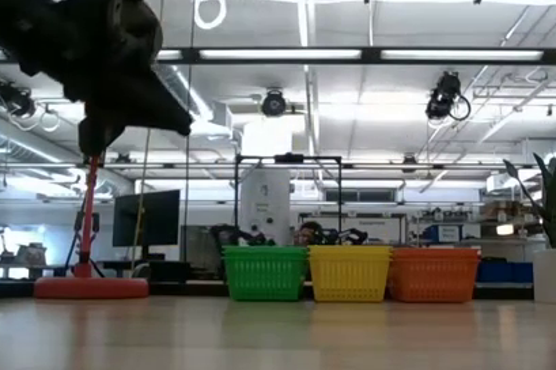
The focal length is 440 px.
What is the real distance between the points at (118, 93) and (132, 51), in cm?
3.7
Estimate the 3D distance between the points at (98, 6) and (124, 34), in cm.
6.6
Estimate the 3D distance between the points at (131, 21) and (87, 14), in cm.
9.6
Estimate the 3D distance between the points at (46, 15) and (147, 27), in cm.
8.8
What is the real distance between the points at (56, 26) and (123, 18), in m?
0.06
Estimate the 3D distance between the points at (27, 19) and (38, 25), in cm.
0.8
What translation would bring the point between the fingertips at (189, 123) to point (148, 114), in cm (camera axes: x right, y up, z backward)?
-3.4, 0.6, 0.7
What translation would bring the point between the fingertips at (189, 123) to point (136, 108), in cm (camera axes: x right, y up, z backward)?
-4.6, 1.2, 0.7
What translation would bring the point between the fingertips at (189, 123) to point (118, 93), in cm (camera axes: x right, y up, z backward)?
-4.9, 1.7, 3.3
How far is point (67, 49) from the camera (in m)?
0.36
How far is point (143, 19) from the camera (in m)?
0.41
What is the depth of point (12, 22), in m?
0.36
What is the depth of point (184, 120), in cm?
39.5
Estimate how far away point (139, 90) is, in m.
0.37
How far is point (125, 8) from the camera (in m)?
0.41
